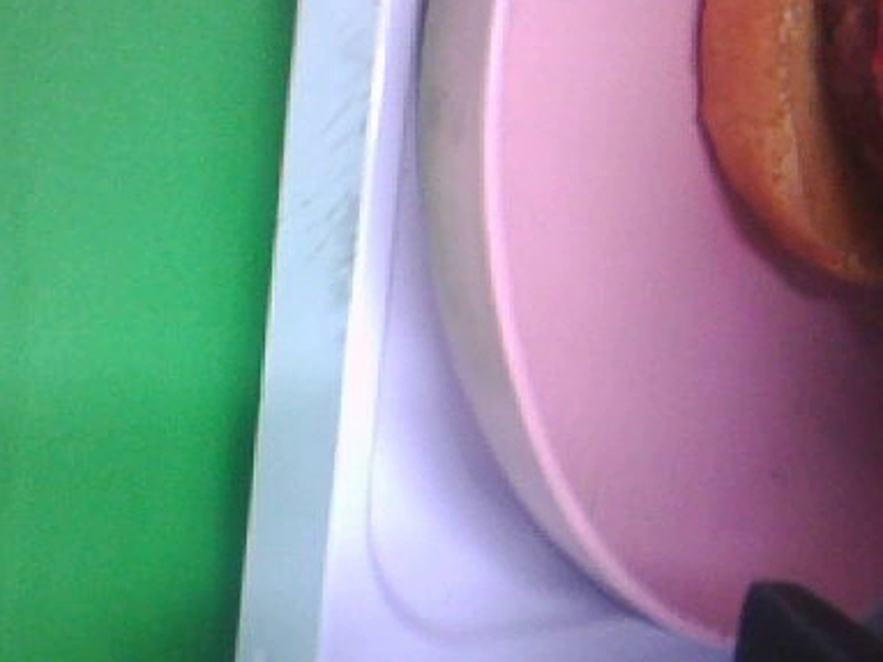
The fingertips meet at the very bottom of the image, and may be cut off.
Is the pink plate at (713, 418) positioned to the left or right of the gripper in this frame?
right
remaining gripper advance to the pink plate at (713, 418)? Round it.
12 cm
